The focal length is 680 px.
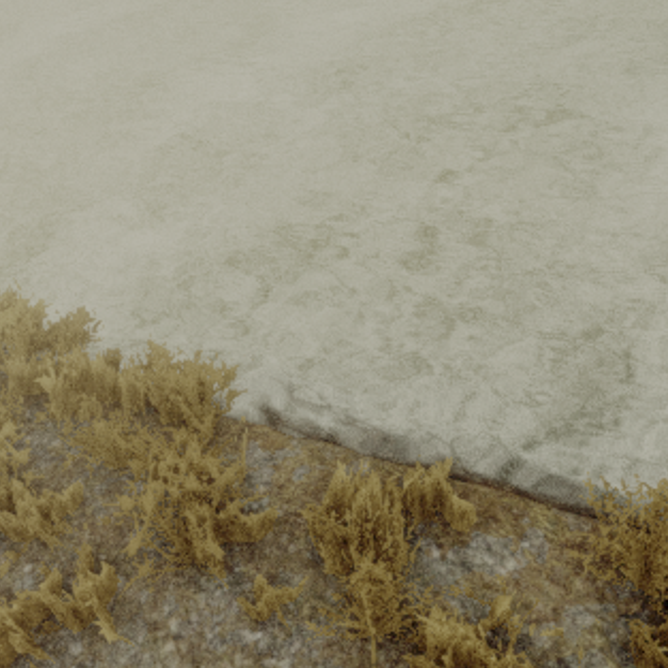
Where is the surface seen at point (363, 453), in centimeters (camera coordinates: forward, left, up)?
(434, -14, -73)

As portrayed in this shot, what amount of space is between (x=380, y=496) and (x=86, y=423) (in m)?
2.16

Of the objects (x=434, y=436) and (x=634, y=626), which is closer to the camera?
(x=634, y=626)

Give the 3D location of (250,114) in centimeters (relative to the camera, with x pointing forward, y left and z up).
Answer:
(846, 109, 277)

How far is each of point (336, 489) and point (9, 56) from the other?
36.6 feet

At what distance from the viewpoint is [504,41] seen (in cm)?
898

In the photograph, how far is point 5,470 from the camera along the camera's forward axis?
3.81 meters

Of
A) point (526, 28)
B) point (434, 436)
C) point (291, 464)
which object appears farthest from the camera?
point (526, 28)

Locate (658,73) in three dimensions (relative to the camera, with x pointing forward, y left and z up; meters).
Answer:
(7.96, -3.33, 2.78)

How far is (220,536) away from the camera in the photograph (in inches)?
145

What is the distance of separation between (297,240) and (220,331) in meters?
1.36

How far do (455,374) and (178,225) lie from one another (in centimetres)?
337

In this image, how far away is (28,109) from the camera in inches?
374

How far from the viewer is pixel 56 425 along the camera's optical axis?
14.6 feet

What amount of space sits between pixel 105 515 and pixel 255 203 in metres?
4.03

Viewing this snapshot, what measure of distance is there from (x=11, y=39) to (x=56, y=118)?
4168 mm

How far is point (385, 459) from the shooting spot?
4.29 meters

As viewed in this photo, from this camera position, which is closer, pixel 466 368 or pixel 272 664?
pixel 272 664

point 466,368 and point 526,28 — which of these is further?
point 526,28

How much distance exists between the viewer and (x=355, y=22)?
1009 centimetres

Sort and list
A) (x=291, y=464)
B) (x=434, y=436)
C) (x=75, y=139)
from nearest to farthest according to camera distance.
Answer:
1. (x=291, y=464)
2. (x=434, y=436)
3. (x=75, y=139)

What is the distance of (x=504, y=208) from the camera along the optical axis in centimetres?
655

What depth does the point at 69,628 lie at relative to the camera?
3.34 metres
